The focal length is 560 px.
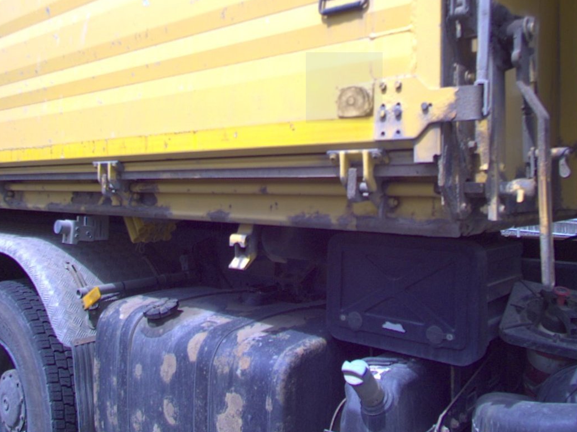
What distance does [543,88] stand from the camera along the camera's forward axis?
49.6 inches

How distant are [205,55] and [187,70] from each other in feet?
0.26

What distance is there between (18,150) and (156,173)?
1121 mm

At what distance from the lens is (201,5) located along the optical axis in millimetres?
1463

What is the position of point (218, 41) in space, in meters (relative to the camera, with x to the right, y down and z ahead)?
(-0.23, -0.56, 1.80)

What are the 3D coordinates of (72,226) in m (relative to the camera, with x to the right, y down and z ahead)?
(-1.09, 0.05, 2.77)

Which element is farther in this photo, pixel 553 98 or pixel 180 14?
pixel 180 14

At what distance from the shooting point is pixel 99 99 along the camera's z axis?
1.97 metres

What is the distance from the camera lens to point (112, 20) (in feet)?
4.99

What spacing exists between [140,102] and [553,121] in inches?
50.8

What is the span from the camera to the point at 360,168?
1239 millimetres

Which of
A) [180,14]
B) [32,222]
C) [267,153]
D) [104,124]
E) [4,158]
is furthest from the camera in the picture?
[32,222]

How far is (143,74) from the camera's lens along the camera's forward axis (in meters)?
1.89

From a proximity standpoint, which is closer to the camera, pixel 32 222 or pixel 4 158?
pixel 4 158

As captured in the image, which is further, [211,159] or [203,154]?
[211,159]

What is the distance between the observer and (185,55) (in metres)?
1.86

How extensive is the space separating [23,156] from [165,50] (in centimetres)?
89

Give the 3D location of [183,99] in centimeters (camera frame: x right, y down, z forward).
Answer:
(-30, -33, 157)

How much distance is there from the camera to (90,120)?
6.63 ft

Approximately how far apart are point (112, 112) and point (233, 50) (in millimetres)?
642

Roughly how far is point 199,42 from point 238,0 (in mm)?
158

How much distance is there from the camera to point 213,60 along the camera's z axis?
1802 mm

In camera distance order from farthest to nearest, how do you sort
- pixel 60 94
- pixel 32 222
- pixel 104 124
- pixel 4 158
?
pixel 32 222
pixel 4 158
pixel 104 124
pixel 60 94
